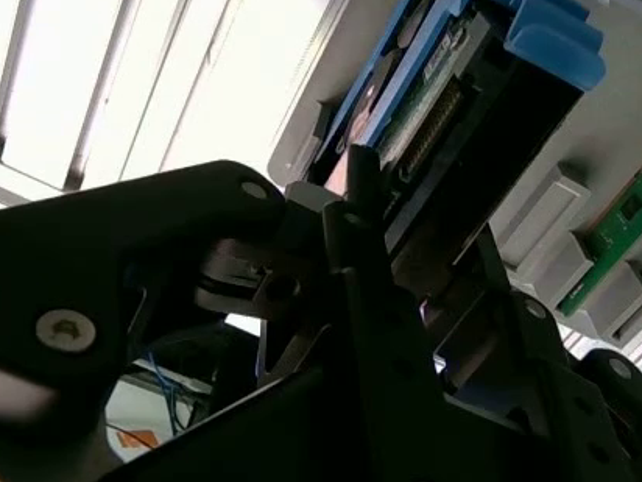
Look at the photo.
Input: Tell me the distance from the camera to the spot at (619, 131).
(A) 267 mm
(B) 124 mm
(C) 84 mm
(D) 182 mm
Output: (A)
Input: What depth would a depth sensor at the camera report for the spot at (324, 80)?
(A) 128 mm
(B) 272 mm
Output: (B)
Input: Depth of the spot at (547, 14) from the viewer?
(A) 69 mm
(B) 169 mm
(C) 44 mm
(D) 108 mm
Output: (D)
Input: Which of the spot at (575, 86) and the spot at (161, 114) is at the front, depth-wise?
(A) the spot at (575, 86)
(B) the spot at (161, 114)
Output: (A)
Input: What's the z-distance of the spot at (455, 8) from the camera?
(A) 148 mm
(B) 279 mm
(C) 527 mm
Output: (A)
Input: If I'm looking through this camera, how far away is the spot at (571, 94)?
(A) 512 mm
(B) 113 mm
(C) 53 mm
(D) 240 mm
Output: (B)
